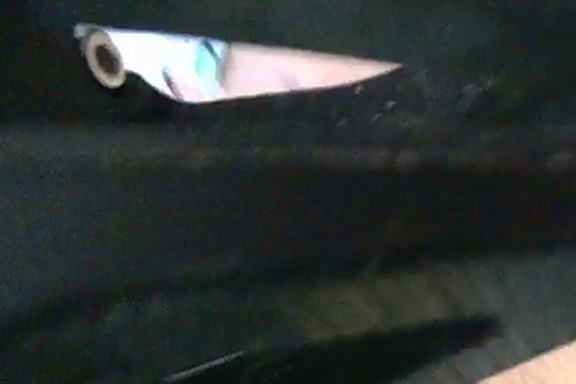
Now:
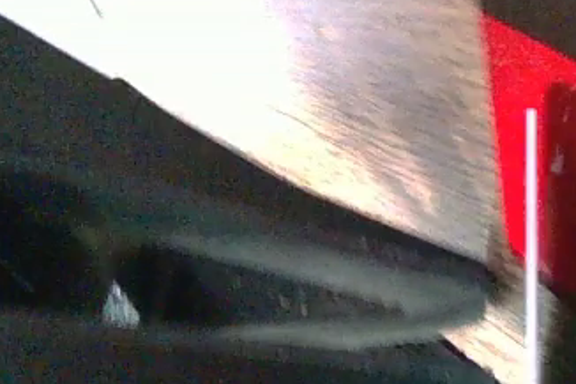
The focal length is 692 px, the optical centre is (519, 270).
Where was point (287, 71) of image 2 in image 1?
hidden
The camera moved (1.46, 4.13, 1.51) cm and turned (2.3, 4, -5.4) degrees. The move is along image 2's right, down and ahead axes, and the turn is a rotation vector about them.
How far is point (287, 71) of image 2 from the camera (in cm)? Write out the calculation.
Same point in image 1: hidden, so can't triangulate
Depth by eye ≈ 14.7 cm
